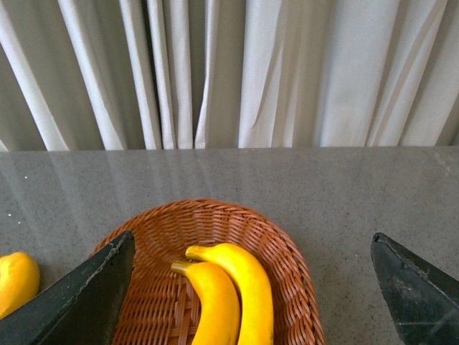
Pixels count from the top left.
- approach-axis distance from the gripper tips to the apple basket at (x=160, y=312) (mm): 117
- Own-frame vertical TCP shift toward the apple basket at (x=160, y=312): down
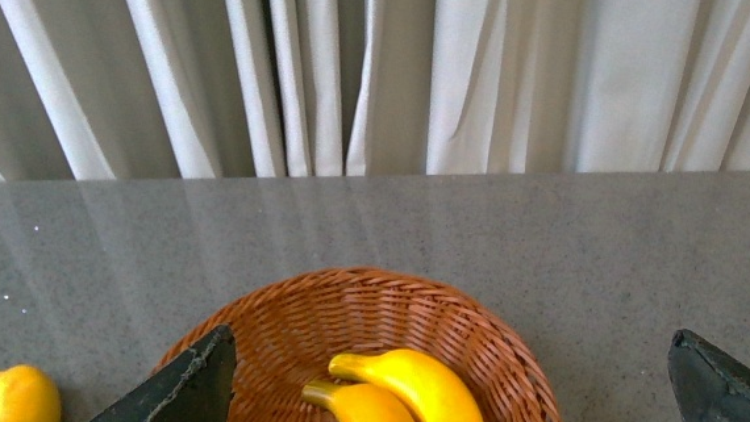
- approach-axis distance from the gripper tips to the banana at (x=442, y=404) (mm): 135
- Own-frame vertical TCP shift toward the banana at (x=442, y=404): down
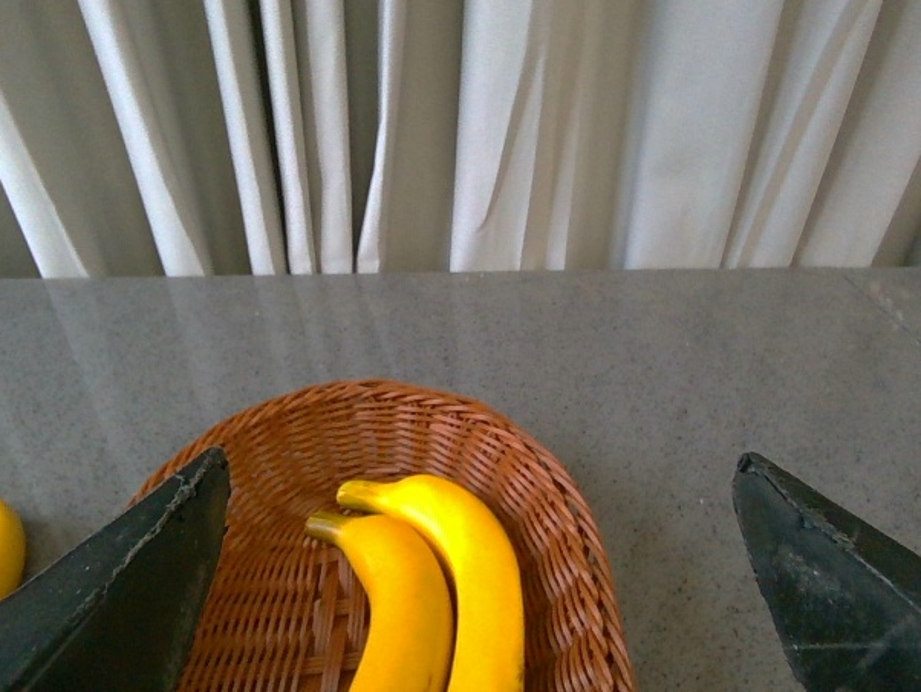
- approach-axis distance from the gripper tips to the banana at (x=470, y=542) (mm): 133
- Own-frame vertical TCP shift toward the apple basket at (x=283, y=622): down
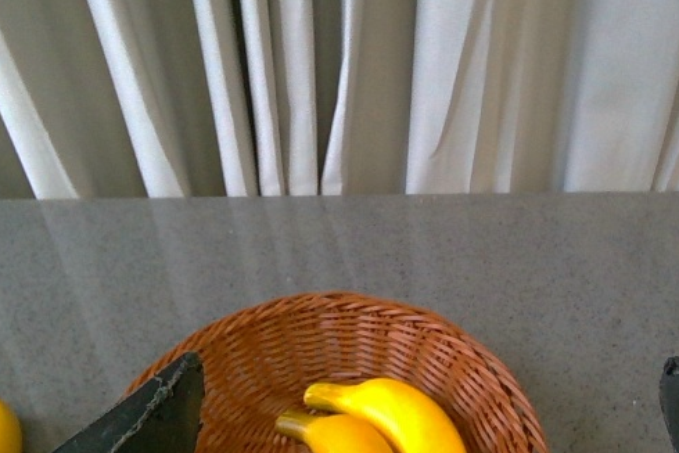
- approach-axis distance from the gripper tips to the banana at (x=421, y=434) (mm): 136
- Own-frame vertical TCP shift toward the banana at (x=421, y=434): down
